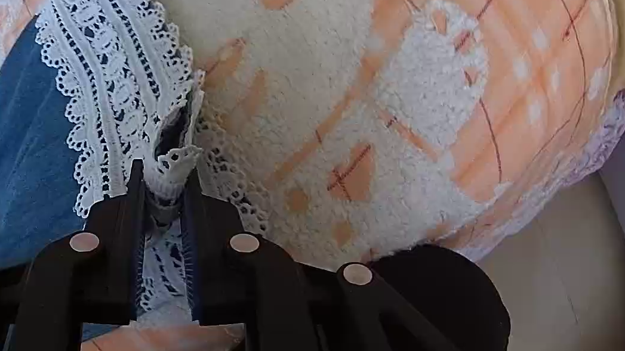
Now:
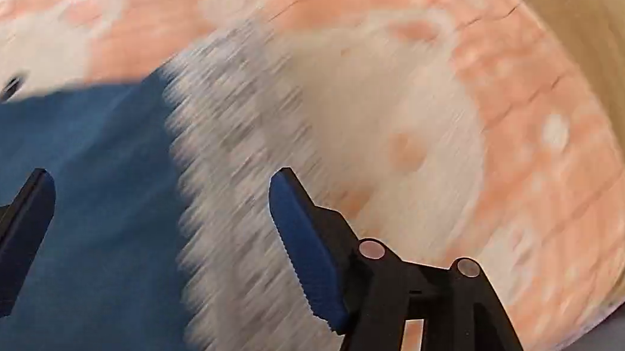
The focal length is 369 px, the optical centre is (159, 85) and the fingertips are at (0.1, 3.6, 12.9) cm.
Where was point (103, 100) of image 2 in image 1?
[0, 71]
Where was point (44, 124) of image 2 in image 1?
out of view
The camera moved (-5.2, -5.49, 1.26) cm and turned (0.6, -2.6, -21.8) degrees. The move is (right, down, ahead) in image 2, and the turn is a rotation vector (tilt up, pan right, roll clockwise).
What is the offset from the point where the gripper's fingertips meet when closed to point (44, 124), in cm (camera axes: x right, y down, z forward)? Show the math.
In image 1: out of view, so can't triangulate
Depth by eye: about 27.4 cm
Right of the camera: about -8.9 cm
Down from the camera: about 3.0 cm
From the fingertips = (right, down, depth) - fingertips = (-8.9, 3.0, 27.4) - (0.1, 3.6, 12.9) = (-9.0, -0.6, 14.5) cm
If I closed now, would that point be between the fingertips? no
